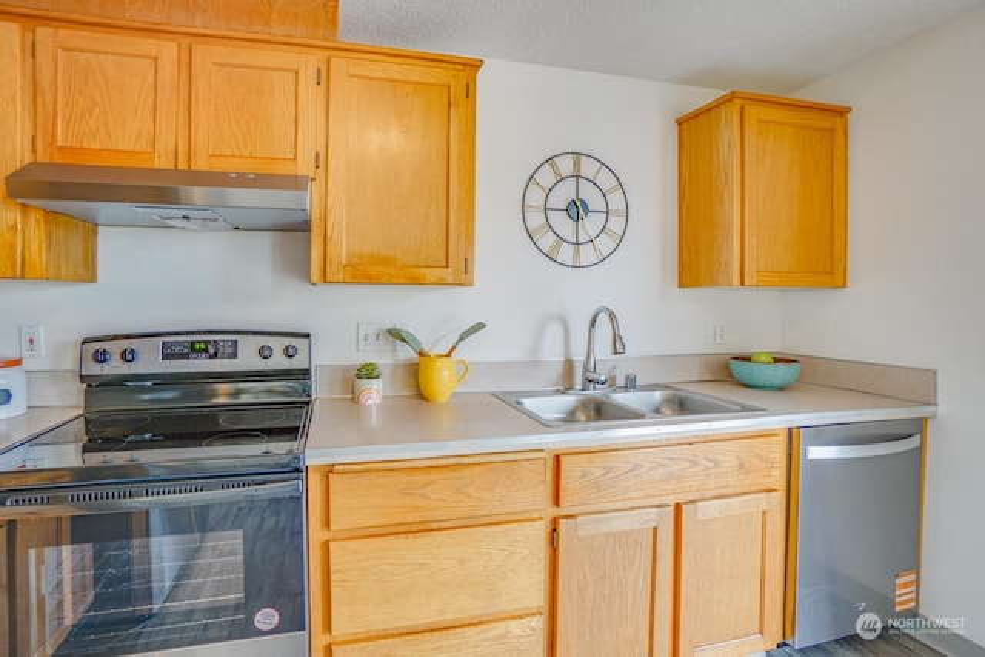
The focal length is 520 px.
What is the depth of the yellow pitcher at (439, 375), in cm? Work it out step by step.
Edges: (416, 372), (468, 372)
Actual size ≈ 19.7 cm
Size in the image = 468 − 416 = 52 px
Depth = focal length × actual size / size in the image = 520 × 19.7 / 52 = 197.0 cm
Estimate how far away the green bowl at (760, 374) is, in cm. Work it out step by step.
Edges: (728, 370), (800, 374)
Actual size ≈ 30.8 cm
Size in the image = √((800 − 728)² + (374 − 370)²) = 72 px
Depth = focal length × actual size / size in the image = 520 × 30.8 / 72 = 222.4 cm
